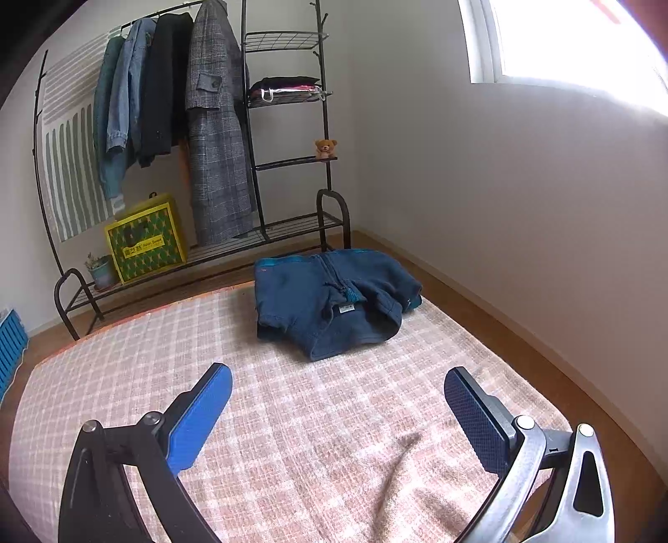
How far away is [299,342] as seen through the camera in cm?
44.0

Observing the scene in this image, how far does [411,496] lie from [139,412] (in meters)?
0.450

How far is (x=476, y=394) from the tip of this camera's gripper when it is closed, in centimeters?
7.2

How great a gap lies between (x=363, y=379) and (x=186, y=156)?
94.8cm

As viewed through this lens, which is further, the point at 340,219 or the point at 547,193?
the point at 340,219

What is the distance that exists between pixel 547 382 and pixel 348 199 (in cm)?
151.7

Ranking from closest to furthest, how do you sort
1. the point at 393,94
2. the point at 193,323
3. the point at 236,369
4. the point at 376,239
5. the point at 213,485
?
the point at 213,485, the point at 236,369, the point at 193,323, the point at 393,94, the point at 376,239

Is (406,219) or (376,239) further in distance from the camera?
(376,239)

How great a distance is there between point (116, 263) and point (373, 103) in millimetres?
1503

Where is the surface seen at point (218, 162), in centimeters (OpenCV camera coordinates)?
(-41.2, -45.2, 75.6)

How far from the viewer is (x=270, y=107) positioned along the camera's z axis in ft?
3.649

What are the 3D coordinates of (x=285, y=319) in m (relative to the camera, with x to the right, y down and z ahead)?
(-0.090, 0.051, 0.459)

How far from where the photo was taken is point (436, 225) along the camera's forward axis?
1110 millimetres

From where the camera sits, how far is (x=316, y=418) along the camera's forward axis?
34.0 cm

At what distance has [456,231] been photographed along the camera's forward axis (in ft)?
3.314

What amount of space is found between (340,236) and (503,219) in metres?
0.963

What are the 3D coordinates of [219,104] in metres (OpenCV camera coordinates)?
(-0.371, -0.596, 0.602)

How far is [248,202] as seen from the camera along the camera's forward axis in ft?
3.068

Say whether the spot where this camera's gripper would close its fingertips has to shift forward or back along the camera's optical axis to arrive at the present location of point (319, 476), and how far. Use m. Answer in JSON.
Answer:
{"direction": "forward", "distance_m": 0.140}

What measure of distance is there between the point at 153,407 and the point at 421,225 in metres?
1.261

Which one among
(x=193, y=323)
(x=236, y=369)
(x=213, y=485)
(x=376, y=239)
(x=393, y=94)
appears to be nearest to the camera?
(x=213, y=485)

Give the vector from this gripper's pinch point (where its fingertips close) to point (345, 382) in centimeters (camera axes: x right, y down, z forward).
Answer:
(1.4, 10.6, 25.6)

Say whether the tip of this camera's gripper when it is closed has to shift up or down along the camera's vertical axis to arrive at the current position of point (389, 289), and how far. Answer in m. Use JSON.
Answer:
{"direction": "up", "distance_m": 0.039}

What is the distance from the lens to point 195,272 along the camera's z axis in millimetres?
1291

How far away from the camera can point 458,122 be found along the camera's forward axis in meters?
0.763

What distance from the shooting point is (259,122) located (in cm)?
113.4

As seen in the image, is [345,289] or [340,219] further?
[340,219]
